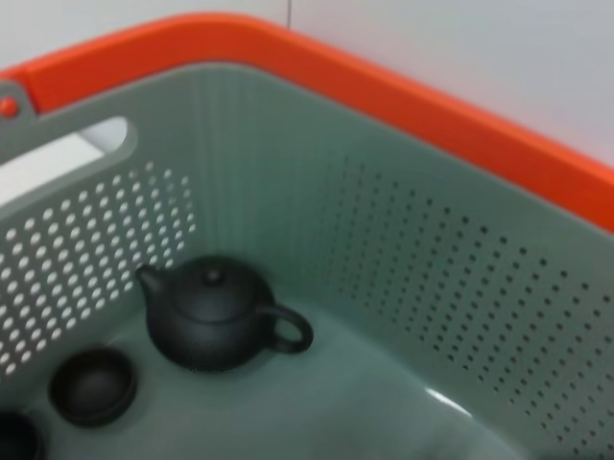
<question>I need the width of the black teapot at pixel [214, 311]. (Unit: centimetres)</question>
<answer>8.4 cm</answer>
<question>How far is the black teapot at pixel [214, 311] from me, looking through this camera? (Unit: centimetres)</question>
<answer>34.8 cm</answer>
